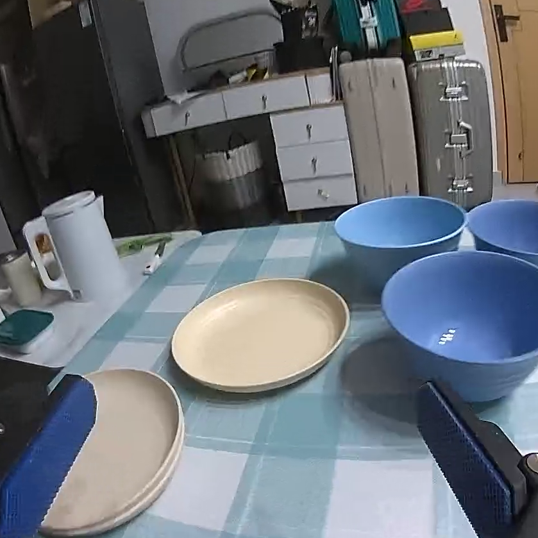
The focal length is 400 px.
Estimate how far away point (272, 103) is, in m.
1.67
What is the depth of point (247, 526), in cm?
24.8
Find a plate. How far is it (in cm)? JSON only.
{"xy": [263, 335], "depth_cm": 45.8}
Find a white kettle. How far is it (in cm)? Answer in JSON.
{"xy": [75, 222], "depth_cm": 77.4}
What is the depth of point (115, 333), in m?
0.53
